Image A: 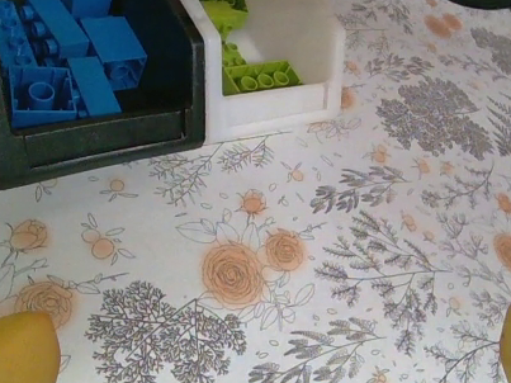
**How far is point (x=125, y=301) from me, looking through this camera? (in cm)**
about 27.2cm

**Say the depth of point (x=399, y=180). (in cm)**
about 41.2cm

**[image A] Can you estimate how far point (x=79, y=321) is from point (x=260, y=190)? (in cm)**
about 14.5cm

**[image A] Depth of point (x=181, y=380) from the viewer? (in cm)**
about 26.3cm

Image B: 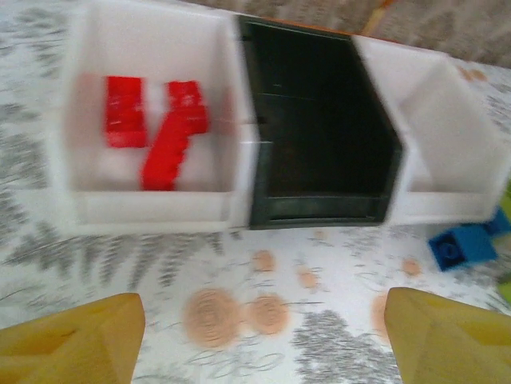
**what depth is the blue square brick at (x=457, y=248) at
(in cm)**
about 27.2cm

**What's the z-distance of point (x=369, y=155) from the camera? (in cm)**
about 26.7cm

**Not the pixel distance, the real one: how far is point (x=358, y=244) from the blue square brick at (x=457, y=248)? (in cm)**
about 8.6cm

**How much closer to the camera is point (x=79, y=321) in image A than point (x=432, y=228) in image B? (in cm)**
5.2cm

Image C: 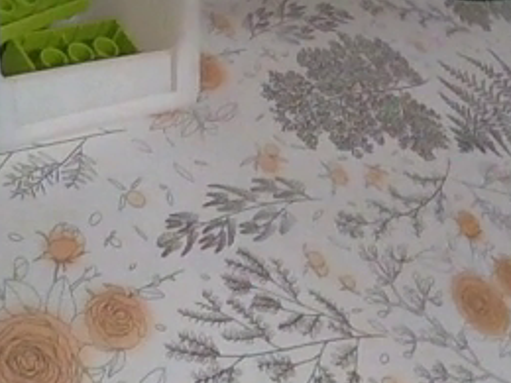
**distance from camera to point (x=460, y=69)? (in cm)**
about 58.9cm

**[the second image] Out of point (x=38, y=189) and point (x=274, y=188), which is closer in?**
point (x=38, y=189)

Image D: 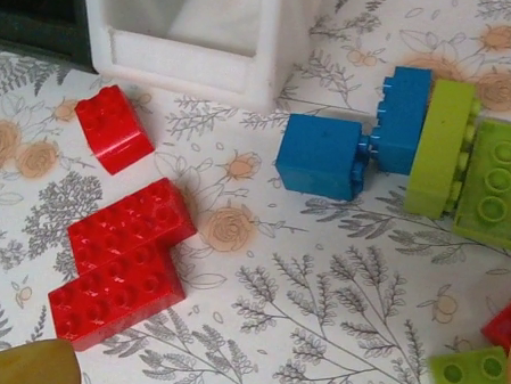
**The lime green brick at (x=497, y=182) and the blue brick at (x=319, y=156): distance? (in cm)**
about 9.0cm

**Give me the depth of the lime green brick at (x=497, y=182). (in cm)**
about 21.3cm

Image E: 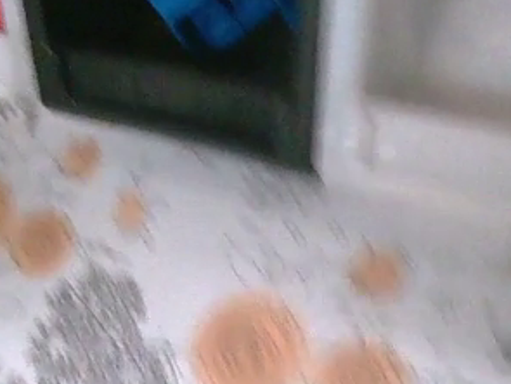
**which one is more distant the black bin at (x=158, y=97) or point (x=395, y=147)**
the black bin at (x=158, y=97)

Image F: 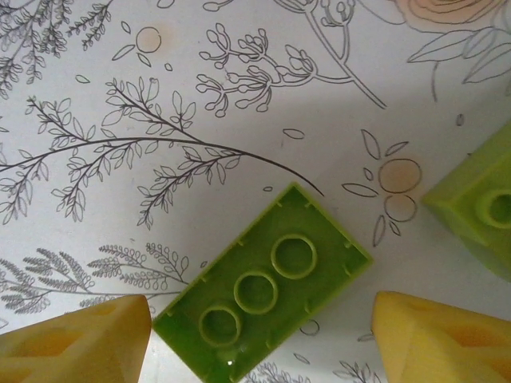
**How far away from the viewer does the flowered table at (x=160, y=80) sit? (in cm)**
about 10.5cm

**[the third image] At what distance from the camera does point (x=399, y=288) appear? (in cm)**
about 41.5cm

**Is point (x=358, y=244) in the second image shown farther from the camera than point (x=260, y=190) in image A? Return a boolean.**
false

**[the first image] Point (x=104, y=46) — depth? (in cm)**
about 31.2cm

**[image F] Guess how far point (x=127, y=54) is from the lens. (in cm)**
about 10.6cm

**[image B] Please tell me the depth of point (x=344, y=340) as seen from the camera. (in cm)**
about 23.1cm

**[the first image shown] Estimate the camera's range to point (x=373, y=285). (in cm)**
about 34.4cm

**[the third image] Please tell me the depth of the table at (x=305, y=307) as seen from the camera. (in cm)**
about 37.2cm

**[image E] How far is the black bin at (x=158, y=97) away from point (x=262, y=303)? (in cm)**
about 8.4cm

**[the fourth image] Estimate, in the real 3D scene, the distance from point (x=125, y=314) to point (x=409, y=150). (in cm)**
about 16.2cm

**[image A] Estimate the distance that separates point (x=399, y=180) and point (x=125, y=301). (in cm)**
about 24.6cm

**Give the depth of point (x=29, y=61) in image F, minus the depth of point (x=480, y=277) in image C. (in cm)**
-34.3cm

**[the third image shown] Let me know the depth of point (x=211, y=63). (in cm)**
about 44.2cm

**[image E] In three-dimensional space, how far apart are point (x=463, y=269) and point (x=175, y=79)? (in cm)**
about 12.0cm

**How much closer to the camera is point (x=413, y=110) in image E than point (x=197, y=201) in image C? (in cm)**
16.2cm

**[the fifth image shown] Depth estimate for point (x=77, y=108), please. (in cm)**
about 26.5cm

